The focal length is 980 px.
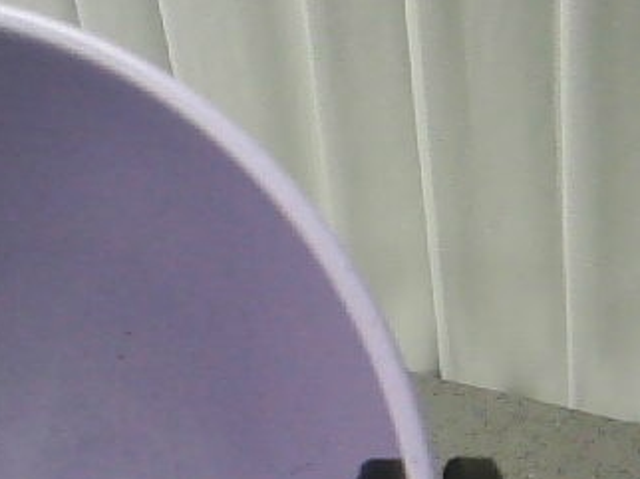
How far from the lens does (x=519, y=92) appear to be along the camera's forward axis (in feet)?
2.530

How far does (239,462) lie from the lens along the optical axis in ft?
0.555

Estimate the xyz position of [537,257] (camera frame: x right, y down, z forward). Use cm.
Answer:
(18.5, 1.5, 82.2)

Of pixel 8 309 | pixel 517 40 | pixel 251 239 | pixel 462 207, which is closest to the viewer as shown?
pixel 251 239

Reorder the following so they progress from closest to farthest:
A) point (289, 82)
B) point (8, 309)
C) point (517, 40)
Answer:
1. point (8, 309)
2. point (517, 40)
3. point (289, 82)

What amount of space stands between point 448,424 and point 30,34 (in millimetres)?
759

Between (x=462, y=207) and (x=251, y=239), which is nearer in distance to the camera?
(x=251, y=239)

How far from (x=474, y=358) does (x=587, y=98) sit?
0.933 ft

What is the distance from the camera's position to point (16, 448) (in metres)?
0.180

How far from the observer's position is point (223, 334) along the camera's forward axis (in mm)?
163

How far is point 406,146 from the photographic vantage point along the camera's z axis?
2.801 ft

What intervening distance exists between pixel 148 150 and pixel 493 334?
0.751 meters

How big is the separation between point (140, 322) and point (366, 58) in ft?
2.265

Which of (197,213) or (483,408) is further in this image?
(483,408)

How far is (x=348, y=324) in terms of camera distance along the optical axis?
0.457ft

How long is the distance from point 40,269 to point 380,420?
6.5cm

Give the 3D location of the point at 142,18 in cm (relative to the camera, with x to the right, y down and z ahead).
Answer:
(-16.8, -21.1, 98.0)

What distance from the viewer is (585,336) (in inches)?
31.51

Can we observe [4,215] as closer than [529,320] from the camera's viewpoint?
Yes

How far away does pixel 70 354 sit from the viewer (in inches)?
6.93

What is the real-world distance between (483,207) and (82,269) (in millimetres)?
680

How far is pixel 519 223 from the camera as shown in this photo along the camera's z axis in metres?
0.817

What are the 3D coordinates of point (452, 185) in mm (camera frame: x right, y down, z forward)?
(111, -46, 823)
